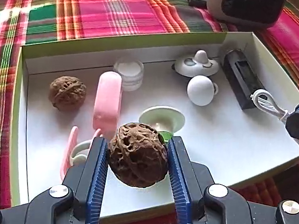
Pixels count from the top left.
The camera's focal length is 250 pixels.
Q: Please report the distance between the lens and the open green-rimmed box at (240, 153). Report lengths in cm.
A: 18.4
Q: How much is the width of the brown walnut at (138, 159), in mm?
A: 26
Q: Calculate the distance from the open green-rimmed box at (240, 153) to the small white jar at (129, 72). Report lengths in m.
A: 0.116
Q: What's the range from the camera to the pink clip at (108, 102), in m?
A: 0.176
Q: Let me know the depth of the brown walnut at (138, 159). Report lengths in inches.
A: 4.0
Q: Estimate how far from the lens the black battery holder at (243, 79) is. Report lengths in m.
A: 0.218
